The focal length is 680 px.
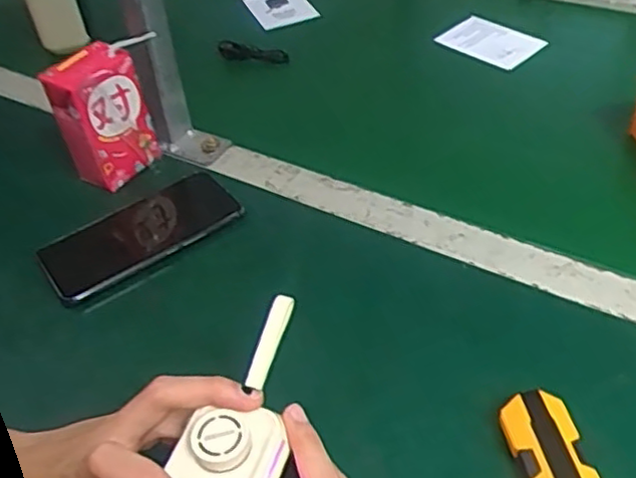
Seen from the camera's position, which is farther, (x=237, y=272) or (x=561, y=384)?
(x=237, y=272)

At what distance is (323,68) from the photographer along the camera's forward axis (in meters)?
0.897

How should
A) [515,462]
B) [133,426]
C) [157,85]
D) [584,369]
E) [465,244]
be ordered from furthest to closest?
[157,85] → [465,244] → [584,369] → [515,462] → [133,426]

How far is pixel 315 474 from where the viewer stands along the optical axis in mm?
295

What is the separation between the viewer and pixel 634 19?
77.6cm

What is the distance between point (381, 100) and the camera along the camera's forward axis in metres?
0.918

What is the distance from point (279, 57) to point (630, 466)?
589mm

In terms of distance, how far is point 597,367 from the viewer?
427 millimetres

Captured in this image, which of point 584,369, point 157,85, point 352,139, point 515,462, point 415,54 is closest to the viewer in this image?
point 515,462

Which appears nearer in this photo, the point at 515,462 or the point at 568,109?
the point at 515,462

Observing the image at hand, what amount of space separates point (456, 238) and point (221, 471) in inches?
11.42

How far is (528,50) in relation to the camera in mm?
734

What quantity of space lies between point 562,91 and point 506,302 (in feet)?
1.453

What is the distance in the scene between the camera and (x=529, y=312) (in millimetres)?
465

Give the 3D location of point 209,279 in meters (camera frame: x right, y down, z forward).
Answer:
(-0.084, 0.032, 0.528)

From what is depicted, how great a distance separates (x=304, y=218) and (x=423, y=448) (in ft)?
0.739

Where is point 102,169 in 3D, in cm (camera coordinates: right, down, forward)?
(-18.8, -6.1, 59.4)

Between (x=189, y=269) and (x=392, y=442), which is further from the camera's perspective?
(x=189, y=269)

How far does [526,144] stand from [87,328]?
2.056ft

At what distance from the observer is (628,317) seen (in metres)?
0.461

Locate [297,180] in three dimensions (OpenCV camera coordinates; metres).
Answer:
(-0.018, -0.052, 0.600)

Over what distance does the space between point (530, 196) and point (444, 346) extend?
0.576 meters

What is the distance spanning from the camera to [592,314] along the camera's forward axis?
46.4 centimetres
